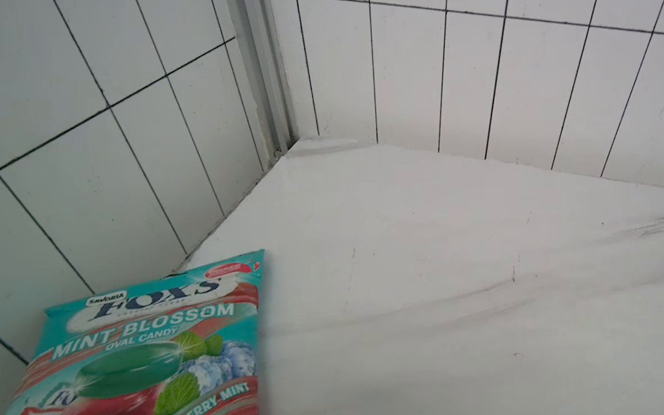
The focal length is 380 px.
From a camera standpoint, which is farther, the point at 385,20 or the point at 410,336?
the point at 385,20

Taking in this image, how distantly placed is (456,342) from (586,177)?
0.794ft

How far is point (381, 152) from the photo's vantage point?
433mm

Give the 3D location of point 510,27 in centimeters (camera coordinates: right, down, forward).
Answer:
(17.1, -16.2, 34.6)

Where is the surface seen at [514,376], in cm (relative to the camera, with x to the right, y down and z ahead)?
(11.4, 10.0, 21.2)

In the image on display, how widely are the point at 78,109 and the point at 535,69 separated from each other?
384 mm

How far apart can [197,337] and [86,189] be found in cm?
15.3

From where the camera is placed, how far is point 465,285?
0.272 meters

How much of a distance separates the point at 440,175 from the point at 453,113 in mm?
77

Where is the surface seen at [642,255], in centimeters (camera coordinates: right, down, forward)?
(25.6, 3.6, 26.1)

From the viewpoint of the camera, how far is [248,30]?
443 mm

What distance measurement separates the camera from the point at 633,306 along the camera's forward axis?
23.0 cm

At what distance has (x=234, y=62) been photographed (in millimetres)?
446

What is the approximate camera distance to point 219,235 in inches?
14.17

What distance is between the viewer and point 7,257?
0.316 meters

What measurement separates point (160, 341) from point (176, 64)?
242 mm

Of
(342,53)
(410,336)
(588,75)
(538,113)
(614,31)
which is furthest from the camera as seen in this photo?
(342,53)

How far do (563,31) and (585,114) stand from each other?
8.1 centimetres

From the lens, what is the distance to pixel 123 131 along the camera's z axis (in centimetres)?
37.3

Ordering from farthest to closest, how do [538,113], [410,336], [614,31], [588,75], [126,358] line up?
[538,113] → [588,75] → [614,31] → [126,358] → [410,336]

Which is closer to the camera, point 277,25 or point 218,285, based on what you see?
point 218,285

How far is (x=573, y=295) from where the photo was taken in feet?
0.811

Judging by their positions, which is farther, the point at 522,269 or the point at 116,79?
the point at 116,79
